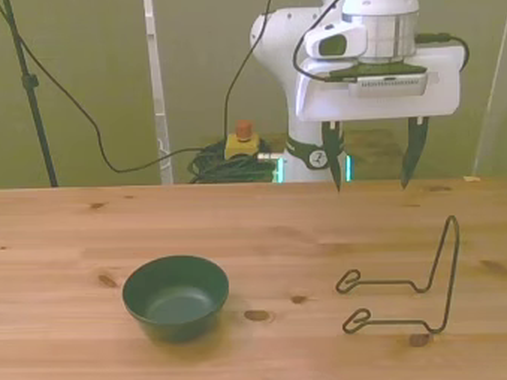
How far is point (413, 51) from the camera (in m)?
0.67
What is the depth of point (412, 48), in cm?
66.4
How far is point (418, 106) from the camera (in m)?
0.71
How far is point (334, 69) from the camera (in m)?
0.68
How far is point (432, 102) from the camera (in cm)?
70.3
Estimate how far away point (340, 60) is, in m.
0.67
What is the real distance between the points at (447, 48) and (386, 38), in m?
0.09
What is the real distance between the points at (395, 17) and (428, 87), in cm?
10.2
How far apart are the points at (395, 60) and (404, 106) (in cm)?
6.0
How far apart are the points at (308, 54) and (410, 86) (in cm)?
12.9
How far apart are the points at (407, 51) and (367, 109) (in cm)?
8.1
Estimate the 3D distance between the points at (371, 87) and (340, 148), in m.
0.09
